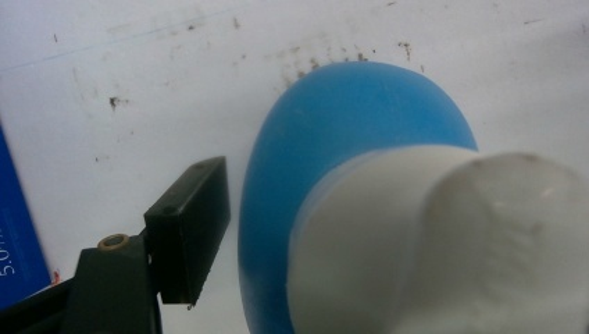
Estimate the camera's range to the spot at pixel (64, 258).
Approximately 0.217m.
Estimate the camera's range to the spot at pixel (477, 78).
Approximately 0.222m.
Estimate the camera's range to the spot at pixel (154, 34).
Approximately 0.210m.
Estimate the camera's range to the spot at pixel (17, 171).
Approximately 0.212m.
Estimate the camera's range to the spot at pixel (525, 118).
Approximately 0.225m.
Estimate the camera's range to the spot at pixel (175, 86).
Approximately 0.213m.
